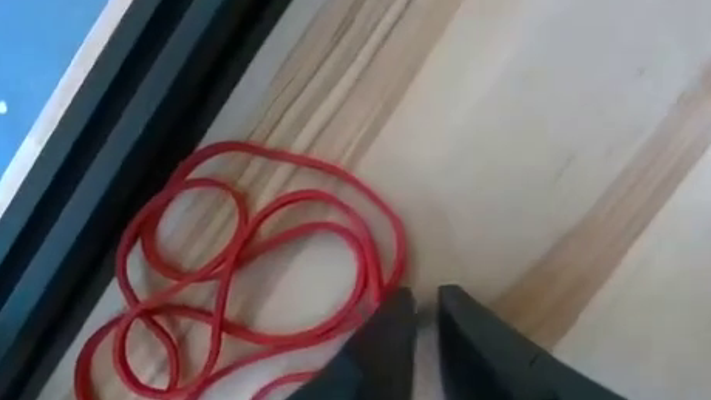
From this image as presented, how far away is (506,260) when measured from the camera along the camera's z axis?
10.2 cm

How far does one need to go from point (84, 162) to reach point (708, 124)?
129mm

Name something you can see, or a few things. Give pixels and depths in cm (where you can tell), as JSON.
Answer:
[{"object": "coiled red band", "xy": [227, 277]}, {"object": "black frame rail", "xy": [119, 175], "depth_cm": 11.2}]

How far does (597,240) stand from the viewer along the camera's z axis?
9.7 centimetres

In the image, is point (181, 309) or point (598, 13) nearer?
point (598, 13)

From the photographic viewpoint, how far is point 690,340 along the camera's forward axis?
3.58 inches

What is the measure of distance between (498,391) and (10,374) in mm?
119

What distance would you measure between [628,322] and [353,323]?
2.22 inches

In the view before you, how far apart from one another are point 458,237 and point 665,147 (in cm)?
4.4

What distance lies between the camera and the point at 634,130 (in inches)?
3.79

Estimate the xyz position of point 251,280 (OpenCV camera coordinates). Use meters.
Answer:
(-0.024, 0.019, 0.117)

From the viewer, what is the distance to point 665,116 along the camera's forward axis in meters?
0.095

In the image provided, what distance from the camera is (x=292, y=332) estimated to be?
0.114 m

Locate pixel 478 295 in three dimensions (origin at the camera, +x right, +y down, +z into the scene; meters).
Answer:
(0.026, 0.020, 0.103)

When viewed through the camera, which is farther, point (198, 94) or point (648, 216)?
point (198, 94)

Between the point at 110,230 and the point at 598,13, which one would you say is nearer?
the point at 598,13

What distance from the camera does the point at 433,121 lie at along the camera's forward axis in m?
0.108

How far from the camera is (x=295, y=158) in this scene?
11.5 centimetres
